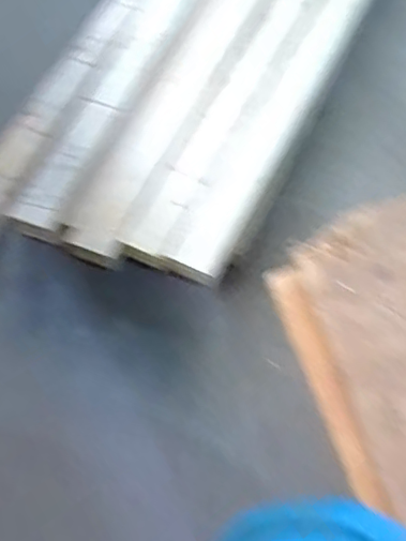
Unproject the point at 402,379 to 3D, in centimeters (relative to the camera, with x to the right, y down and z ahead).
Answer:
(22.6, 12.4, 70.1)

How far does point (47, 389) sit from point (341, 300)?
44.0cm

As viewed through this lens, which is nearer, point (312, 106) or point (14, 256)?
point (14, 256)

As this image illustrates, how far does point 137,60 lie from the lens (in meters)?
1.145

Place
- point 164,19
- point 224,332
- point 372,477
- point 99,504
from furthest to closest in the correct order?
point 164,19
point 224,332
point 99,504
point 372,477

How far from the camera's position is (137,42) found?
3.810 ft

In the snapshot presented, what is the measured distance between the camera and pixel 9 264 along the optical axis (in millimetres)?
956

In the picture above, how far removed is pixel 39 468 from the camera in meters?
0.847

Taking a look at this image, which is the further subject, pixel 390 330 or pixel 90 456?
pixel 90 456

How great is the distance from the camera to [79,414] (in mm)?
880

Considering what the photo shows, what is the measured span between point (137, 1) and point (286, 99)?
381 millimetres

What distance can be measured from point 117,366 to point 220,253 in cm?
23.0

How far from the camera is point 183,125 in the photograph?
1035mm

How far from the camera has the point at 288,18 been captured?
1151mm

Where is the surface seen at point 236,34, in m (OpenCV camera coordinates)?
(0.063, -0.444, 1.125)

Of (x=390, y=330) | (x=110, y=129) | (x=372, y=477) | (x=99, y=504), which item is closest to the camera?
(x=372, y=477)

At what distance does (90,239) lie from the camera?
89.8 centimetres

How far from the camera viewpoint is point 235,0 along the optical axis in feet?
3.826

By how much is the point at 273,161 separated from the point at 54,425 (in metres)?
0.540

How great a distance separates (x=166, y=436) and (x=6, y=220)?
1.362 ft

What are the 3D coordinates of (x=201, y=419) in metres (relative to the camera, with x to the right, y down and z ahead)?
(-0.002, 0.212, 0.873)

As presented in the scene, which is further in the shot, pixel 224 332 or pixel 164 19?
pixel 164 19

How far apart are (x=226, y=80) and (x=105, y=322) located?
1.607 feet
